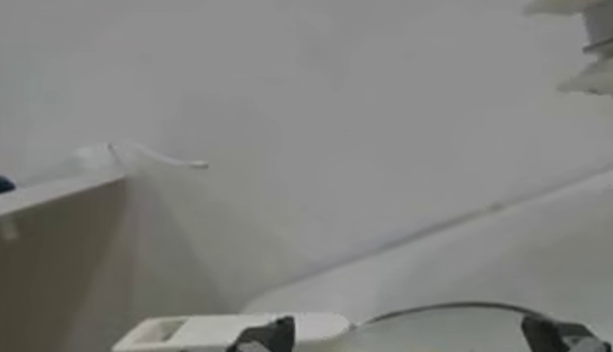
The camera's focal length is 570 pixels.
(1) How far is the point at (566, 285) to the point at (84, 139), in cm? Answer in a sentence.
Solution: The segment joining the point at (566, 285) and the point at (84, 139) has a length of 62.5 centimetres.
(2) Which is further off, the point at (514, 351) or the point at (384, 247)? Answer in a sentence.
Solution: Ranking the point at (514, 351) and the point at (384, 247) by depth, the farther comes out as the point at (384, 247).
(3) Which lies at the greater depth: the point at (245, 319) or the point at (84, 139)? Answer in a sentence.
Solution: Comparing the point at (84, 139) and the point at (245, 319), the more distant object is the point at (84, 139).
